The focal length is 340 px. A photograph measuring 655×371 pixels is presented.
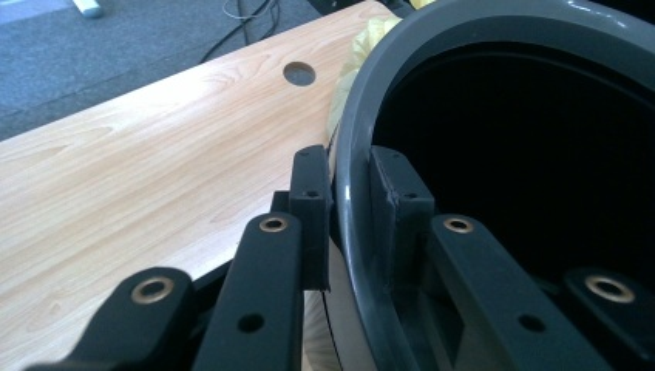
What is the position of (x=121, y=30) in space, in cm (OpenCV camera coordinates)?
(-79.6, -60.1, 128.4)

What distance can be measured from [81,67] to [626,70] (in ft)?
4.840

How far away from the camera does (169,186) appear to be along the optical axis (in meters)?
0.382

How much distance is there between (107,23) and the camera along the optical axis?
128.4 centimetres

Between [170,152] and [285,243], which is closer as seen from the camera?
[285,243]

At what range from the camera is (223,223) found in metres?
0.374

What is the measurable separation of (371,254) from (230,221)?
0.315 meters

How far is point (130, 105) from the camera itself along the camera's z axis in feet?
1.380

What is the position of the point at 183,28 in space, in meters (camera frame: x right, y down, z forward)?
(-0.587, -0.638, 1.354)

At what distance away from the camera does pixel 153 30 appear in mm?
1319

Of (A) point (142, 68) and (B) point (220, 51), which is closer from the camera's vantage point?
(A) point (142, 68)

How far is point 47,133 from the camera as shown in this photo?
0.383 metres

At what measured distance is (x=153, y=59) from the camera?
1.253m

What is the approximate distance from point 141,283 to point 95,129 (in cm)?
42.4

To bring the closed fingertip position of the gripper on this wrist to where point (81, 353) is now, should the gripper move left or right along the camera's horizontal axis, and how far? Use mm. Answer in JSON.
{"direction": "left", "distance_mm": 40}

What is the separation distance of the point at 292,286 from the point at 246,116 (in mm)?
417

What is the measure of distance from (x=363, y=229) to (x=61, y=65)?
4.872 ft

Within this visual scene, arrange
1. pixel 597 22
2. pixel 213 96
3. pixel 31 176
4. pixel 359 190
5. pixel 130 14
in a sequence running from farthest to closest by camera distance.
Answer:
pixel 130 14 > pixel 213 96 > pixel 31 176 > pixel 597 22 > pixel 359 190

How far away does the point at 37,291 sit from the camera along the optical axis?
31.1 cm

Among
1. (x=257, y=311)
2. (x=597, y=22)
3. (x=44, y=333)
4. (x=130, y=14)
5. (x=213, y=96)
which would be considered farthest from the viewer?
(x=130, y=14)

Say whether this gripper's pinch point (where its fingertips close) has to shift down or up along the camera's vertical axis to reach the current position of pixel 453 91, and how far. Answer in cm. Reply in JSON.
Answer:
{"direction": "up", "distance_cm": 4.7}

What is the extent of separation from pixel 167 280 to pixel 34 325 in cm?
35.0

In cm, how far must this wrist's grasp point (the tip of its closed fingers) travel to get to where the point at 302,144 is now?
34.1

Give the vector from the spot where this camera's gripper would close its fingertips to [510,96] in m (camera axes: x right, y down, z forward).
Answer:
(0.099, -0.046, 0.082)

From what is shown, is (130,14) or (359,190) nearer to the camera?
(359,190)

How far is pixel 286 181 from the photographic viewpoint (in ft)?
1.358

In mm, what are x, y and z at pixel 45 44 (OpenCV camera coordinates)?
(-1005, -504, 1186)
